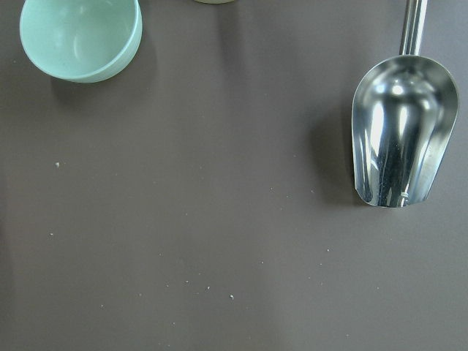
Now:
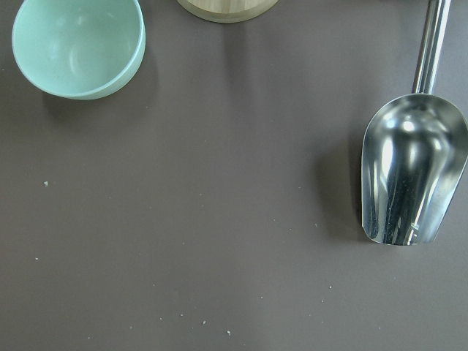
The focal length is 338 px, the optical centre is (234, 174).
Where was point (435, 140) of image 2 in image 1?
[424, 102]
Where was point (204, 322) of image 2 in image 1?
[208, 287]
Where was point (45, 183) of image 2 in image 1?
[57, 164]
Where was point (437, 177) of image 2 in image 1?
[428, 137]
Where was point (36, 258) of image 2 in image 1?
[51, 233]
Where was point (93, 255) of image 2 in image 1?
[103, 229]
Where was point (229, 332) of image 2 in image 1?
[232, 296]
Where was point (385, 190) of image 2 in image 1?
[377, 154]
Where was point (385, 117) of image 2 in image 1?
[374, 82]
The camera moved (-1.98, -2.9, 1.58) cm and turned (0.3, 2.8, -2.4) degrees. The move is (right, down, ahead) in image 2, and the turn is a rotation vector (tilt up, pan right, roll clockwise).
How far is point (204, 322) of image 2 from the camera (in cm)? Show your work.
Same point in image 1: (208, 287)
Lens distortion: small
With the camera's turn undone = (208, 287) rotated by (-0.3, -2.8, 2.4) degrees = (186, 288)
Parallax in y = 288 - 322 = -34 px
Pixels from centre = 288 - 174 = 114 px
Depth = (focal length * move down - pixels from centre * move ahead) / parallax = (338 * (-2.9) - 114 * 1.58) / (-34) = (-980.2 - 180.12) / (-34) = -1160.32 / (-34) = 34.1 cm
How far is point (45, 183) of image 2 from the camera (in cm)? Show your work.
Same point in image 1: (57, 164)
Lens distortion: small
With the camera's turn undone = (57, 164) rotated by (-0.3, -2.8, 2.4) degrees = (36, 158)
Parallax in y = 158 - 183 = -25 px
Pixels from centre = 158 - 174 = -16 px
Depth = (focal length * move down - pixels from centre * move ahead) / parallax = (338 * (-2.9) - (-16) * 1.58) / (-25) = (-980.2 - (-25.28)) / (-25) = -954.92 / (-25) = 38.2 cm
